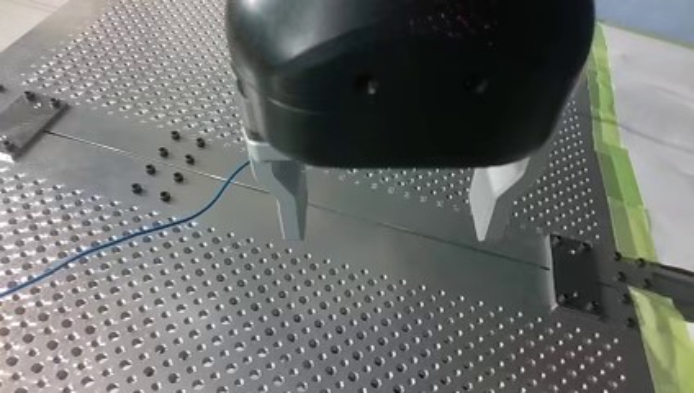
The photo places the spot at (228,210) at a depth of 519 millimetres.
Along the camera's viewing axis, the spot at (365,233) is 533 millimetres out.
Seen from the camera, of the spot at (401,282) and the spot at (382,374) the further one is the spot at (401,282).
